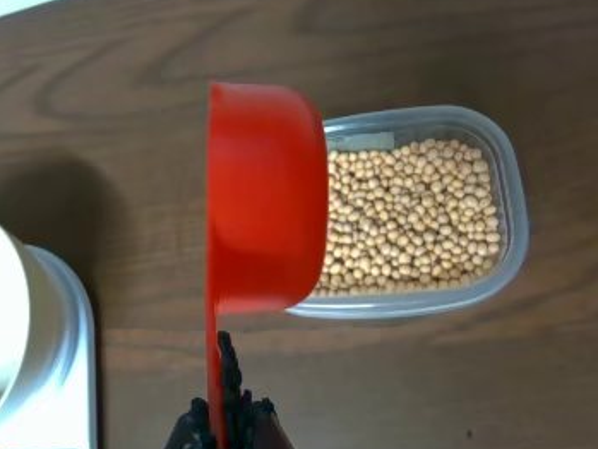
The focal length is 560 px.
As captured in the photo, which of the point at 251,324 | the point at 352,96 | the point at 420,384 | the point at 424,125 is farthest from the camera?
the point at 352,96

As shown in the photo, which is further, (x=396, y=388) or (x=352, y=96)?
(x=352, y=96)

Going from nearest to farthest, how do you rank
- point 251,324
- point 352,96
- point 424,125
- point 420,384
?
1. point 424,125
2. point 420,384
3. point 251,324
4. point 352,96

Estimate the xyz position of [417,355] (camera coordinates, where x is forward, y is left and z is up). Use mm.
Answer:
(378, -76, -87)

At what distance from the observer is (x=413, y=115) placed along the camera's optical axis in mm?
344

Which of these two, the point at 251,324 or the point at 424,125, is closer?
the point at 424,125

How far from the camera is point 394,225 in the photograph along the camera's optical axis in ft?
1.14

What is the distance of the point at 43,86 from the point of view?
482 mm

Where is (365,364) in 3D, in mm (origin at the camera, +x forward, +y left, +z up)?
(381, -44, -94)

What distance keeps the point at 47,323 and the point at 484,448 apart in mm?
288

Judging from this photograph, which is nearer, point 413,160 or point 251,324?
point 413,160

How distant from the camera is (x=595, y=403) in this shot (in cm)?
35.8

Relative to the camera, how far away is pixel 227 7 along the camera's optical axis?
0.47 meters

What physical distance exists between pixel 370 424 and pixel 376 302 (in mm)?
103

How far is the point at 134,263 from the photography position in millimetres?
425

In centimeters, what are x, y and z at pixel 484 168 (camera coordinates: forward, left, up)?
(34.6, -10.5, 3.2)

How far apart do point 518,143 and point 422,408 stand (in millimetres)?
190

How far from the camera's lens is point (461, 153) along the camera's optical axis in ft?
1.16

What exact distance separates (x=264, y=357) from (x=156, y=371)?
83 millimetres

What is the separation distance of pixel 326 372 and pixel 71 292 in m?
0.20

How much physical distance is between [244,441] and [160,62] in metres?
0.44

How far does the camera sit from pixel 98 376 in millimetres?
405

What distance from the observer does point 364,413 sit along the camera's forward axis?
373 millimetres
